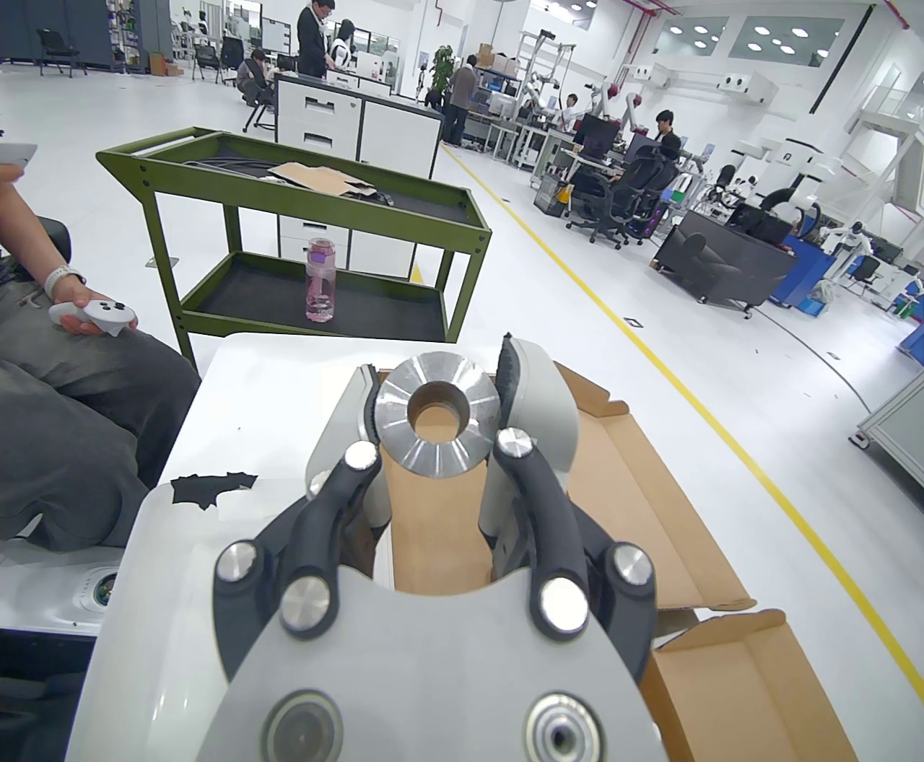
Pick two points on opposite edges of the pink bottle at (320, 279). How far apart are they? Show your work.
Actual size: about 22.4 cm
Edge pixels: (320, 238), (320, 322)
Size in pixels = 322 - 238 = 84 px
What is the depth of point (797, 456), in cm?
171.3
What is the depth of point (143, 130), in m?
2.895
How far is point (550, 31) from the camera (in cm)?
562.6
